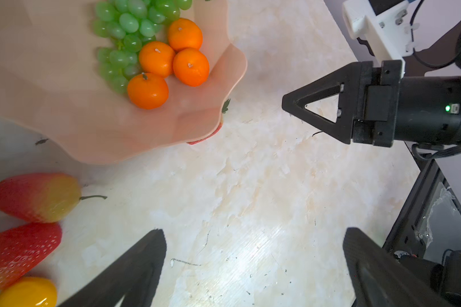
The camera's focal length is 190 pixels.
Operator: To center the gripper on the fruit bowl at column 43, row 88, go left or right?
Robot: Left.
Operator: What's the distance from my viewpoint to the fruit bowl?
Robot: 18 cm.
Operator: Vertically, in the tool's frame, how far is it from the tool tip's line to the fruit bowl?
Robot: 4 cm up.
